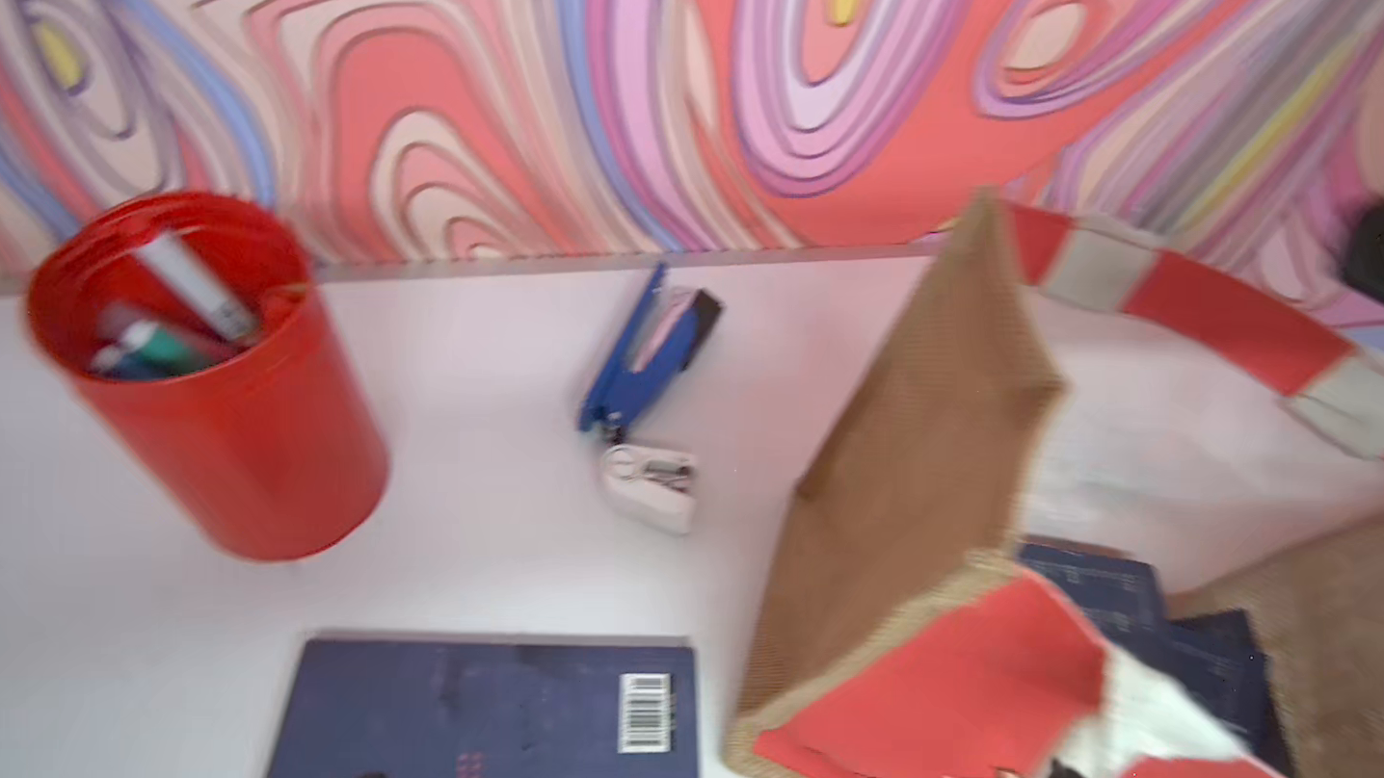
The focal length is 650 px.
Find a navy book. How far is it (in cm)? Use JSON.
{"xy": [536, 745], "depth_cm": 33.8}
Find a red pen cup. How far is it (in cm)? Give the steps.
Pixel: (252, 436)
Endpoints: (131, 451), (318, 295)
Size in pixels = sqrt((318 - 131)^2 + (451 - 295)^2) = 244 px
True size ≈ 9.9 cm
Depth = focal length * true size / size in pixels = 650 * 9.9 / 244 = 26.4 cm
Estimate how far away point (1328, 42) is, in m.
0.578
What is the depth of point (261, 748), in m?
0.323
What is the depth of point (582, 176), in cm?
51.6
